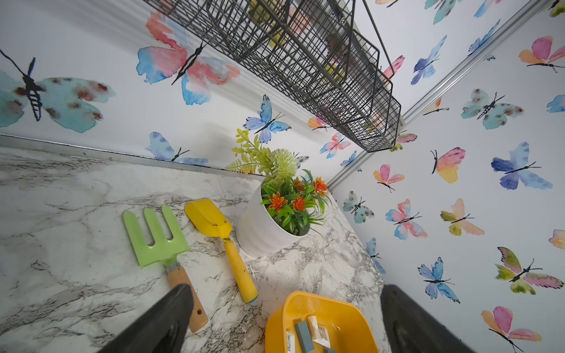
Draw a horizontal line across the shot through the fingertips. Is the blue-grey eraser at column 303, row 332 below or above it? The blue-grey eraser at column 303, row 332 appears below the fingertips in the shot.
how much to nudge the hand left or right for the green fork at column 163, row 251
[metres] 0.182 metres left or so.
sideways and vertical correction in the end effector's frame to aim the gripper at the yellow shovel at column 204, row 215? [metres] Move 0.148 metres left and 0.131 metres down.
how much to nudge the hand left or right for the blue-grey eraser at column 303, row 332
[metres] 0.033 metres right or so.
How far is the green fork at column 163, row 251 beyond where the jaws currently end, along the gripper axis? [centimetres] Still 15.7 centimetres.
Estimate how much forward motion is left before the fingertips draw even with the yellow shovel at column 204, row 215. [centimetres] Something like 23.5 centimetres.
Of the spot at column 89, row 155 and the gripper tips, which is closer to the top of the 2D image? The spot at column 89, row 155 is nearer the top of the 2D image than the gripper tips.
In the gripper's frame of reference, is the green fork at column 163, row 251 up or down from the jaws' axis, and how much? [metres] Move the gripper 0.136 metres down.
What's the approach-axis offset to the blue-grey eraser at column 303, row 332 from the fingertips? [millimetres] Roughly 145 millimetres ahead of the tips.
